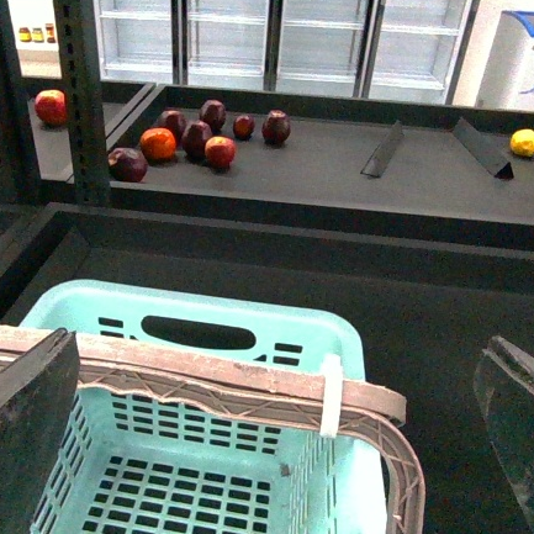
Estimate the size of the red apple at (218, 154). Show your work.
Actual span ≈ 7.4 cm
Endpoints: (216, 168), (222, 137)
Apparent span = √((222 - 216)² + (168 - 137)²) = 32 px
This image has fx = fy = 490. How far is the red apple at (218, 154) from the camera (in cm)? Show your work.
Depth = focal length × actual span / apparent span = 490 × 7.4 / 32 = 113.3 cm
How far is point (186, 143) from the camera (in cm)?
125.2
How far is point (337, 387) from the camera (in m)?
0.234
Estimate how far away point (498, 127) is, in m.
1.471
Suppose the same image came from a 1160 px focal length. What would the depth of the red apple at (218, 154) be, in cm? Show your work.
Depth = focal length × actual span / apparent span = 1160 × 7.4 / 32 = 268.2 cm
